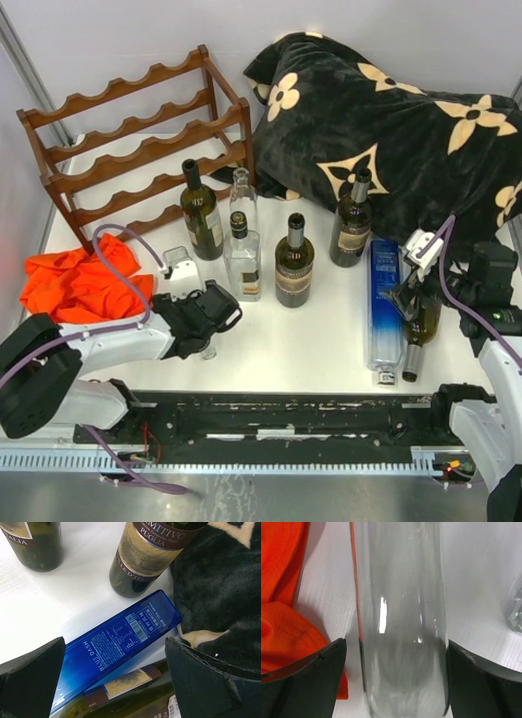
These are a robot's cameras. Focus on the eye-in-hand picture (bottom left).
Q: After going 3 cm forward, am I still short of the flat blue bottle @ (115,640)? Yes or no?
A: Yes.
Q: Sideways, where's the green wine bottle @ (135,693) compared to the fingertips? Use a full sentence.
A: The side-to-side move that centers the gripper on the green wine bottle @ (135,693) is 2.5 cm right.
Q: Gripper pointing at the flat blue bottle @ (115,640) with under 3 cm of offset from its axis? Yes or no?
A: No.
